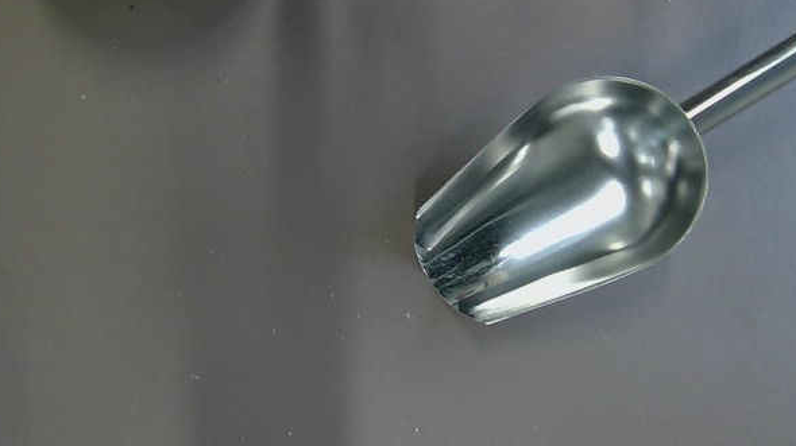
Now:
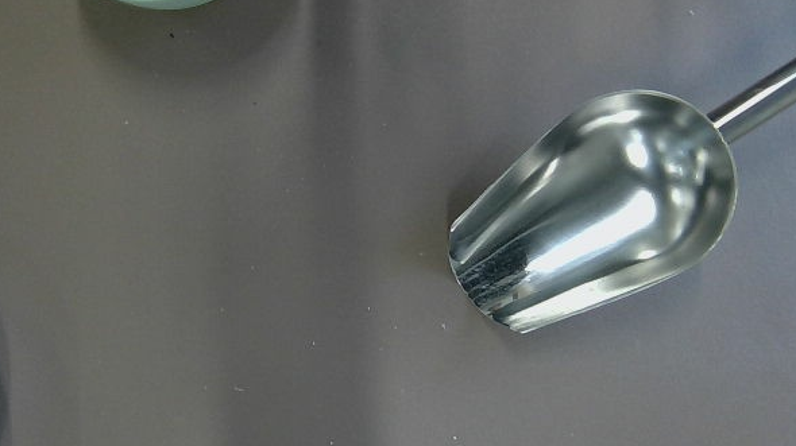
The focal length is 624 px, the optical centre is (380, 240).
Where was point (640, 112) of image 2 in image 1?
[612, 100]
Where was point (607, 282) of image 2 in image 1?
[575, 273]
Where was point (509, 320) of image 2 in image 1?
[474, 310]
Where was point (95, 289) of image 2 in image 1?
[46, 270]
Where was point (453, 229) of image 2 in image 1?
[419, 216]
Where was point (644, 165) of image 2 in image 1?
[615, 154]
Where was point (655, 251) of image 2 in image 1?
[624, 242]
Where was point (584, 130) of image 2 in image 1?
[556, 116]
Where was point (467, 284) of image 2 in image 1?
[433, 274]
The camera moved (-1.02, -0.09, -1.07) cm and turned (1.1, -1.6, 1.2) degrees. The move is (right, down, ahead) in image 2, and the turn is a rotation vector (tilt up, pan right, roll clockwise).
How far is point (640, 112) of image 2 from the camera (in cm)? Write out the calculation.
In image 1: (612, 100)
Lens distortion: small
Without the rotation = (612, 100) rotated by (-1.1, 1.6, -1.2) degrees = (628, 106)
Shift in x = 628 − 640 = -12 px
Pixels from centre = 628 − 380 = 248 px
Depth = (focal length × move right − pixels from centre × move ahead) ÷ shift = (624 × (-1.02) − 248 × (-1.07)) ÷ (-12) = (-636.48 − (-265.36)) ÷ (-12) = -371.12 ÷ (-12) = 30.9 cm
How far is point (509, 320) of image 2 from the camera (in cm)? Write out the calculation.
In image 1: (474, 310)
Lens distortion: small
Without the rotation = (474, 310) rotated by (-1.1, 1.6, -1.2) degrees = (494, 320)
Shift in x = 494 − 509 = -15 px
Pixels from centre = 494 − 380 = 114 px
Depth = (focal length × move right − pixels from centre × move ahead) ÷ shift = (624 × (-1.02) − 114 × (-1.07)) ÷ (-15) = (-636.48 − (-121.98)) ÷ (-15) = -514.5 ÷ (-15) = 34.3 cm
